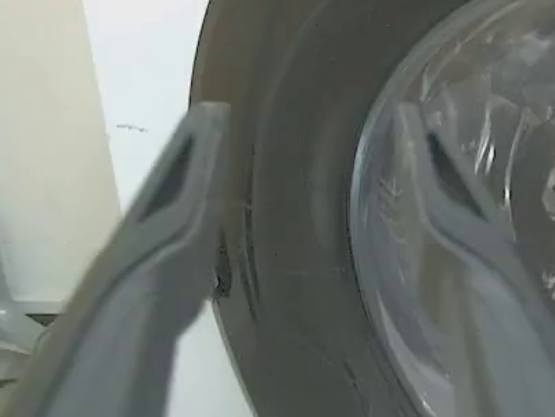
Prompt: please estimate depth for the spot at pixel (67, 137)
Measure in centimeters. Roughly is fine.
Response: About 107 cm from the camera.

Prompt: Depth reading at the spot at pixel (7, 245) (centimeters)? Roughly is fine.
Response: I'd estimate 119 cm.

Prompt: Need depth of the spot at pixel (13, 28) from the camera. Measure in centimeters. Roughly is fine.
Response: I'd estimate 101 cm.

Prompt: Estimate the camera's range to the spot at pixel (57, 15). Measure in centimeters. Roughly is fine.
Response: I'd estimate 98 cm.

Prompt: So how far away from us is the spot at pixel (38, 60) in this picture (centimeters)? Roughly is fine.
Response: That's 102 cm.

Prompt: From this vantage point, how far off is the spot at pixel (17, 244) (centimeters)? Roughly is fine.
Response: 119 cm.

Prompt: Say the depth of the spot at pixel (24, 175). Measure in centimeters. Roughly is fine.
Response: 112 cm.

